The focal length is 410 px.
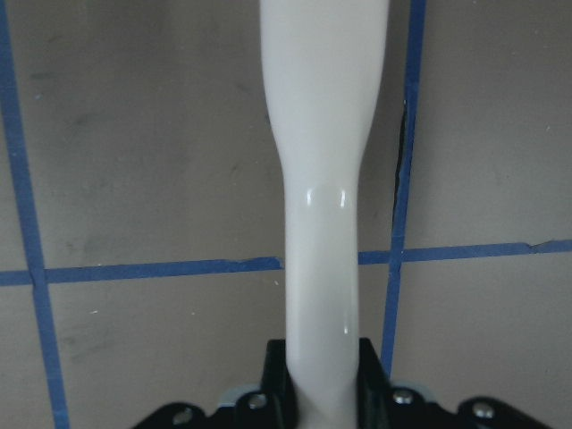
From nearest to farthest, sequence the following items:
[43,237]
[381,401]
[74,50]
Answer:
[381,401], [74,50], [43,237]

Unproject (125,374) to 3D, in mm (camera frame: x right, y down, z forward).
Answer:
(-116, 115, 289)

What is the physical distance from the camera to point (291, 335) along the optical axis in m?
0.14

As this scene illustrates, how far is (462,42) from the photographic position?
260 millimetres

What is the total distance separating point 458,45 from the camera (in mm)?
260

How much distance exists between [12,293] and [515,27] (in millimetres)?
362

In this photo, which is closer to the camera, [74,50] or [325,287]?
[325,287]

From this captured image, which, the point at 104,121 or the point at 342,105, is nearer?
the point at 342,105

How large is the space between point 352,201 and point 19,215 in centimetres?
21.3

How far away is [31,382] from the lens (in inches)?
10.99

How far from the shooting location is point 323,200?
0.449ft

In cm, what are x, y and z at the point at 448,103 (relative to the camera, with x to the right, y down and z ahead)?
(10.3, -7.1, 27.0)

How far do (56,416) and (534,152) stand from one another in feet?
1.26

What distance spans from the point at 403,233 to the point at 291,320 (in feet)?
0.58

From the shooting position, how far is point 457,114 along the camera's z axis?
27.3 centimetres

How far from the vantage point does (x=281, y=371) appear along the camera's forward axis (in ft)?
0.43

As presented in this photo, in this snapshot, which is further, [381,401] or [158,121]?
[158,121]

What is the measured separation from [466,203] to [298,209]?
0.648ft

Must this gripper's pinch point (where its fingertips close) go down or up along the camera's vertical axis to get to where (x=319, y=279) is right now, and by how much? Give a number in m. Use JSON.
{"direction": "up", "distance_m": 0.038}

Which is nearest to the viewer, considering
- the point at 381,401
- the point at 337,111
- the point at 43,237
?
the point at 381,401

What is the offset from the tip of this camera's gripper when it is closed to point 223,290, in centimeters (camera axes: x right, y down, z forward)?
(-5.7, -0.6, 12.3)

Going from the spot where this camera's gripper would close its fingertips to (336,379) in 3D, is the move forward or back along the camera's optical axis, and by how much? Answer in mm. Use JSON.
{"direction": "back", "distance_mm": 26}

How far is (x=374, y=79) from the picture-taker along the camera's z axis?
147mm

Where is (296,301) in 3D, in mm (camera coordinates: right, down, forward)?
(2, 30, 136)

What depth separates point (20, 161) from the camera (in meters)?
0.24

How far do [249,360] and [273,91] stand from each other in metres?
0.22

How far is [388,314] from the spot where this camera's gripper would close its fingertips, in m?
0.16
